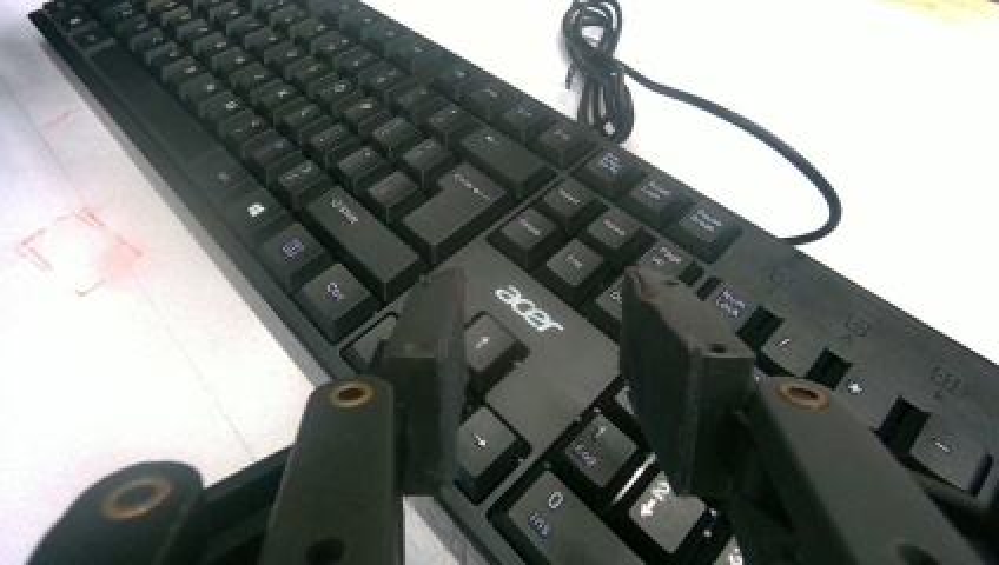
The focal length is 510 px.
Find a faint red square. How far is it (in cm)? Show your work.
Pixel: (74, 248)
Endpoints: (59, 277), (100, 225)
Apparent size = √((100 - 59)² + (277 - 225)²) = 66 px
Real size ≈ 2.4 cm
Distance from the camera = focal length · real size / apparent size = 510 · 2.4 / 66 = 18.5 cm
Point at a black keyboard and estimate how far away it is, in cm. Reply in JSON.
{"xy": [366, 165], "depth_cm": 18.1}
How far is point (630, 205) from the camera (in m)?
0.169
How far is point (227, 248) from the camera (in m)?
0.169
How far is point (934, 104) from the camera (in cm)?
23.4
